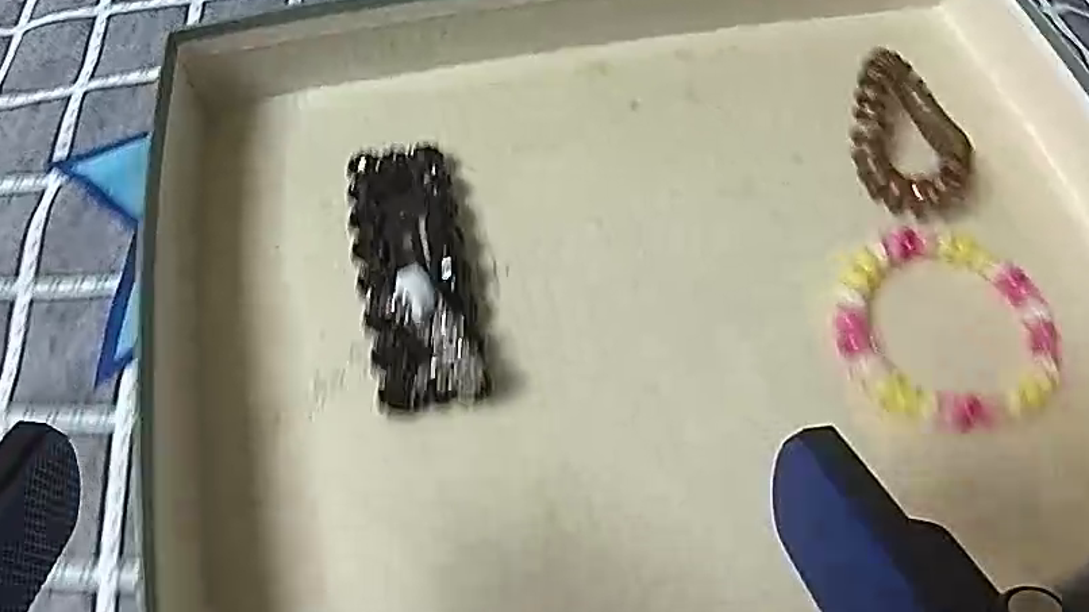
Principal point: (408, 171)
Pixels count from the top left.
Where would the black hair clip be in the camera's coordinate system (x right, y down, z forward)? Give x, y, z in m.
(-0.006, 0.003, 0.223)
